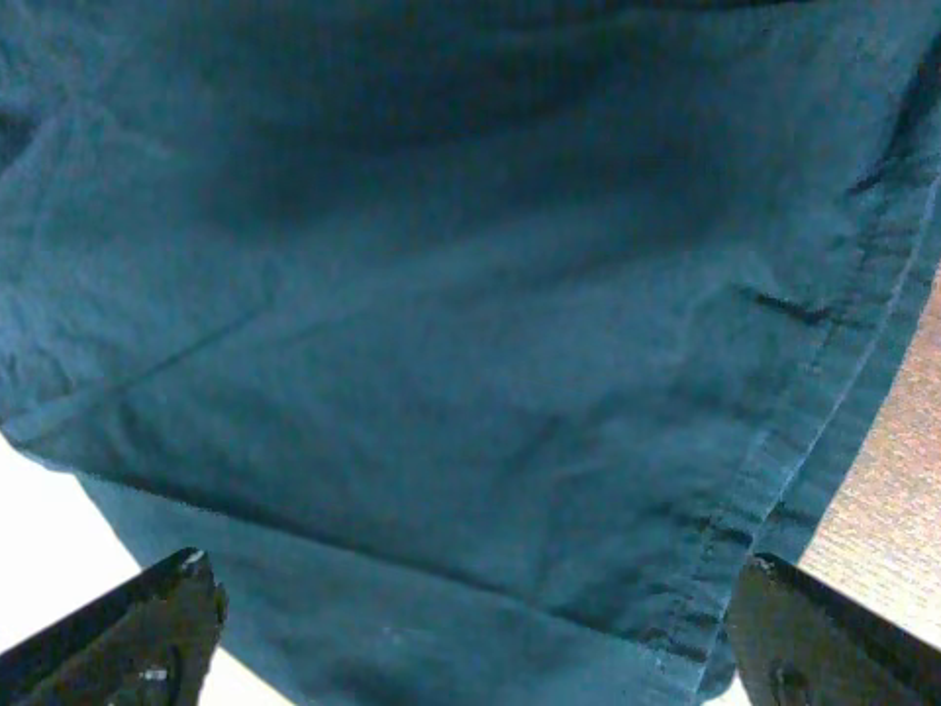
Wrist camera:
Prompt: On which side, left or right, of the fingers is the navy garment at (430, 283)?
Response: left

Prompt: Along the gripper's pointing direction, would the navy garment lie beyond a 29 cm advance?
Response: no

